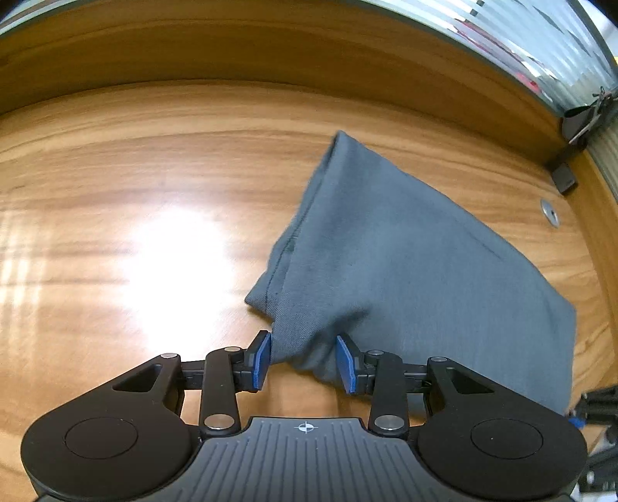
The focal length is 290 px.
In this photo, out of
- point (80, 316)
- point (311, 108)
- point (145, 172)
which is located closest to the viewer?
point (80, 316)

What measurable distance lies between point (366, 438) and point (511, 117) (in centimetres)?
51.7

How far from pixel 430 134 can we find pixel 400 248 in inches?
8.37

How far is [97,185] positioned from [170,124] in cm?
8.5

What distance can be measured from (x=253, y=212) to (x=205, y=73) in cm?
19.9

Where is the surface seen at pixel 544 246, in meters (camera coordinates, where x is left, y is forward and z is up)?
(-0.334, 0.302, 0.023)

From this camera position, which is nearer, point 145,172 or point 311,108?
point 145,172

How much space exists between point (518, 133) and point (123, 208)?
1.893 feet

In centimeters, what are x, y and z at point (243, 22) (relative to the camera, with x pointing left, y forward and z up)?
(6.3, 21.6, 24.8)

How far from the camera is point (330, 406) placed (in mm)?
159

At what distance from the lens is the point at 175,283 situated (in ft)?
0.55

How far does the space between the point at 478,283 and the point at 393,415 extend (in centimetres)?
19.5

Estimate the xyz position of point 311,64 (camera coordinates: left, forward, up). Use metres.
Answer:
(-0.006, 0.272, 0.225)

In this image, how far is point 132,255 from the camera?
16.5 centimetres

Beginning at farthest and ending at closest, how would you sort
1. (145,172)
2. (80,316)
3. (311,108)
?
1. (311,108)
2. (145,172)
3. (80,316)

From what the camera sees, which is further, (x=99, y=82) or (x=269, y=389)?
(x=99, y=82)

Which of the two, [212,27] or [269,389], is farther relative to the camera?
[212,27]

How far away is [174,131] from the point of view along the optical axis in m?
0.21

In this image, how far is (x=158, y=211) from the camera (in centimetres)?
18.2

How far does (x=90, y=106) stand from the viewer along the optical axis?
206mm

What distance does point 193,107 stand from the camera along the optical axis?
23.2 cm

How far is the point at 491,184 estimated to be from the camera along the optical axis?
1.032ft

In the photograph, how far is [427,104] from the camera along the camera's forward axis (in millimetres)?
332
